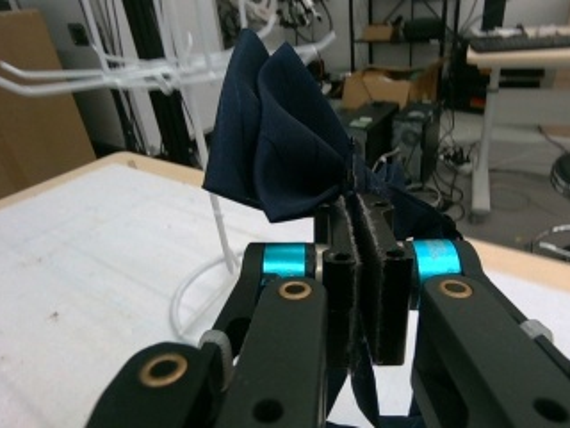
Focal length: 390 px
Taking depth into account, the surface at x=260, y=139 and the surface at x=390, y=193 are 5 centimetres apart.
The surface at x=65, y=332 lies at a distance from the surface at x=293, y=234 of about 24 centimetres.
The direct distance between the surface at x=426, y=353 and the surface at x=269, y=163 works out to 9 centimetres.
Between the surface at x=563, y=65 and the surface at x=65, y=332, the lens is nearest to the surface at x=65, y=332.
From the viewpoint, the surface at x=293, y=234 is farther than the surface at x=269, y=163 by approximately 30 centimetres.
The surface at x=390, y=193 has a depth from the camera of 13 centimetres.
